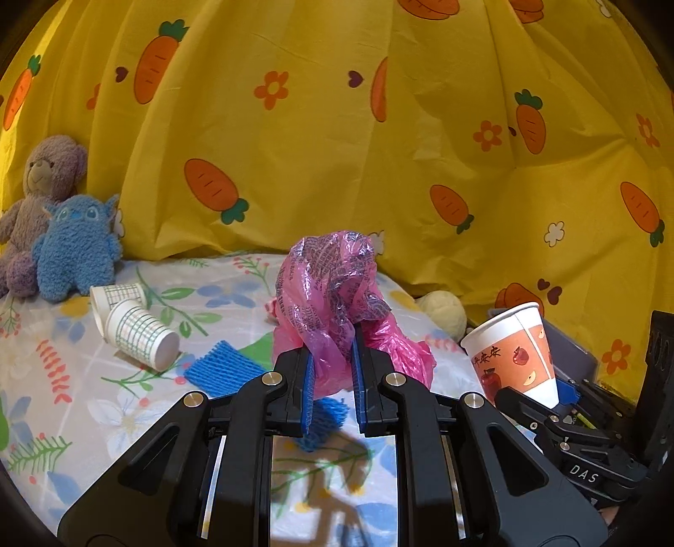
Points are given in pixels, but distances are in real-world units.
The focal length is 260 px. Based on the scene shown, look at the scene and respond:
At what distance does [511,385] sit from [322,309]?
14.2 cm

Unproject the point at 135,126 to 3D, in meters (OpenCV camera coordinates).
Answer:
(-0.373, -0.267, 0.316)

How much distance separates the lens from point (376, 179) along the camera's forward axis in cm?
44.3

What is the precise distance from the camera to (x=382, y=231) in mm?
512

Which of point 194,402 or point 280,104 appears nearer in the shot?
point 194,402

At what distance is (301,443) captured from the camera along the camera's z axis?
19.7cm

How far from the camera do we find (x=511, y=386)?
128mm

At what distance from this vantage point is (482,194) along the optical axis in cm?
58.6

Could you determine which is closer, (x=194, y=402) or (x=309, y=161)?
(x=194, y=402)

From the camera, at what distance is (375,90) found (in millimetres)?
351

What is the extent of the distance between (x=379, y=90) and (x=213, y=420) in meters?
0.47

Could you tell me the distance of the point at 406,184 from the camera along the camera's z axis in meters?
0.55

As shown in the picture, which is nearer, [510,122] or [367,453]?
[367,453]

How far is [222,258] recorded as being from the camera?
482 mm

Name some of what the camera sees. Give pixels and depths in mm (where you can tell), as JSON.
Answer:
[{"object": "floral bedsheet", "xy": [63, 370]}, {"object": "yellow carrot-print curtain", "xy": [337, 147], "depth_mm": 404}, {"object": "crumpled pink plastic bag", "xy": [333, 290], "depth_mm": 100}]

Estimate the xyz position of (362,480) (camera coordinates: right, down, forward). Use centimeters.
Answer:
(2.6, 19.1, 17.0)

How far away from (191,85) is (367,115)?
1.017 feet

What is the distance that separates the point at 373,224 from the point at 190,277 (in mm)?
354
